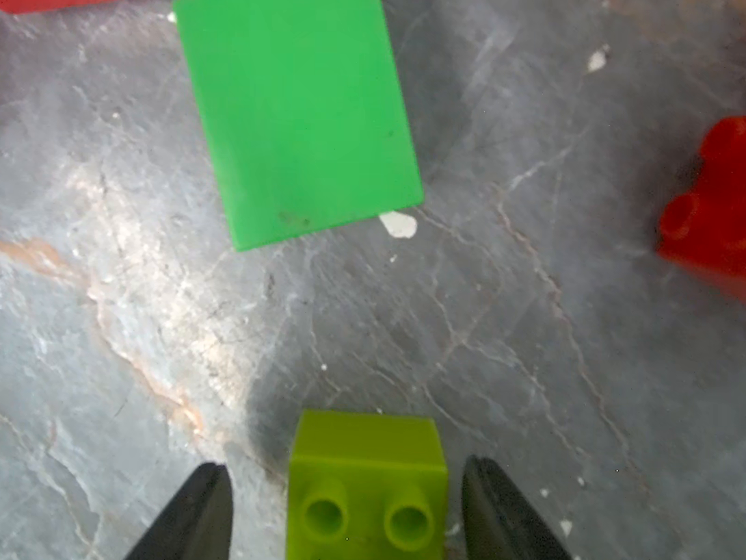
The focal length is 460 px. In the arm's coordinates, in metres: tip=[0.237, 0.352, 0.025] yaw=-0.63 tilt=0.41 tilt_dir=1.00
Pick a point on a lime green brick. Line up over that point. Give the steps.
Lime green brick: pixel (367, 515)
Where the gripper would land: (348, 483)
Error right in the picture ≈ 0.004 m
Error up in the picture ≈ -0.003 m
Picture right, in the arm's axes = (cos(yaw), sin(yaw)) = (cos(-0.63), sin(-0.63)) = (0.808, -0.589)
Picture up, in the arm's axes = (-sin(yaw), cos(yaw)) = (0.589, 0.808)
Move = error right × picture right + error up × picture up = 0.004 × (0.808, -0.589) + (-0.003) × (0.589, 0.808) = (0.001, -0.005) m
New position = tip + move = (0.237, 0.352) + (0.001, -0.005) = (0.238, 0.347) m
Length of the move = √(0.001² + (-0.005)²) = 0.005 m
Lined up before the move (within 0.02 m)? 0.005 < 0.02, so yes
